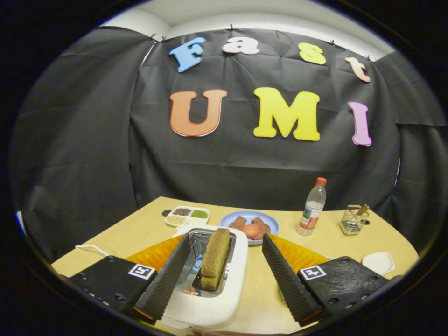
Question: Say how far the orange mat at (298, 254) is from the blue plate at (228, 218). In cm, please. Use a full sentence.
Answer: The distance from the orange mat at (298, 254) to the blue plate at (228, 218) is 48.5 cm.

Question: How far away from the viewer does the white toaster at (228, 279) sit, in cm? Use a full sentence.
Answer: From the lens, the white toaster at (228, 279) is about 12.7 cm away.

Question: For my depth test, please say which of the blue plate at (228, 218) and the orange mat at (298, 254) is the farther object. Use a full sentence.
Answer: Of the blue plate at (228, 218) and the orange mat at (298, 254), the more remote from the camera is the blue plate.

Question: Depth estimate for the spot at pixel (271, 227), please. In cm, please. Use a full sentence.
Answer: In camera coordinates, the spot at pixel (271, 227) has a depth of 49.0 cm.

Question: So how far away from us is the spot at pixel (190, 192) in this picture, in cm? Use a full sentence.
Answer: Looking through the camera, the spot at pixel (190, 192) is about 81.1 cm away.

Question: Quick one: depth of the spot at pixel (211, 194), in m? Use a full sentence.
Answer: From the viewpoint of this photo, the spot at pixel (211, 194) is 0.813 m away.

